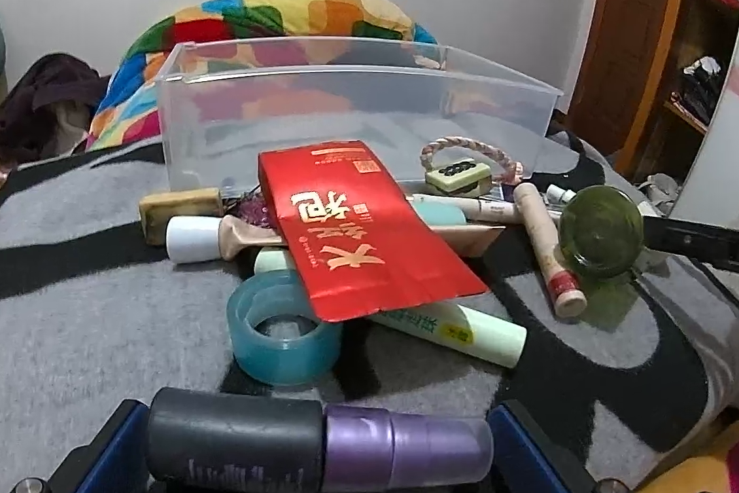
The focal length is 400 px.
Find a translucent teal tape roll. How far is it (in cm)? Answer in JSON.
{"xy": [304, 359], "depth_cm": 12.3}
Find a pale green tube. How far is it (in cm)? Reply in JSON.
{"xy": [445, 323], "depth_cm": 13.2}
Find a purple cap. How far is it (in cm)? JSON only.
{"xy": [377, 450], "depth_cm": 8.9}
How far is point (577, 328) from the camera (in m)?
0.148
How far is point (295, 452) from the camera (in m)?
0.087
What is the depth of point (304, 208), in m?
0.160
